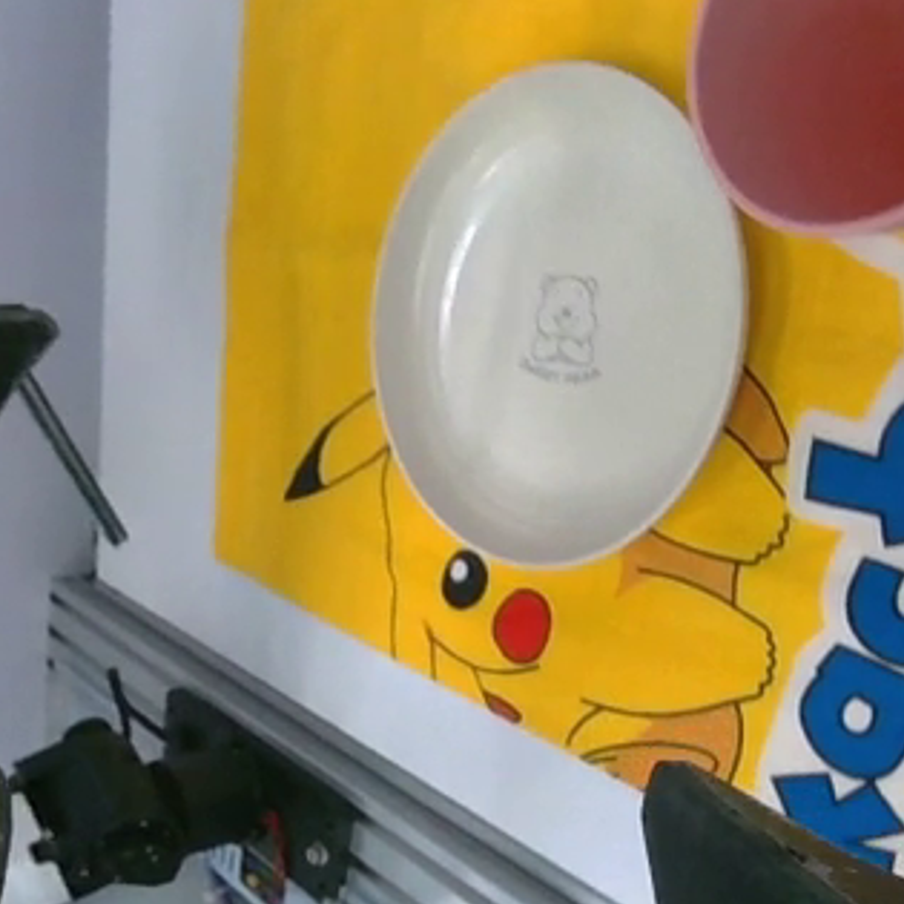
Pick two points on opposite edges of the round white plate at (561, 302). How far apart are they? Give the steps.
Real size: about 19.5 cm
Edges: (559, 64), (559, 563)
Apparent size = 563 - 64 = 499 px
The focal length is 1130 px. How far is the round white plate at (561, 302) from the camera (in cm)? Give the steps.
Depth = focal length * real size / apparent size = 1130 * 19.5 / 499 = 44.2 cm
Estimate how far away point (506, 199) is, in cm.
48.2
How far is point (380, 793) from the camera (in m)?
0.62
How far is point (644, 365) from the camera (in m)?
0.44
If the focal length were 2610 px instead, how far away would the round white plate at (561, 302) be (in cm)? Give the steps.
Depth = focal length * real size / apparent size = 2610 * 19.5 / 499 = 102.0 cm
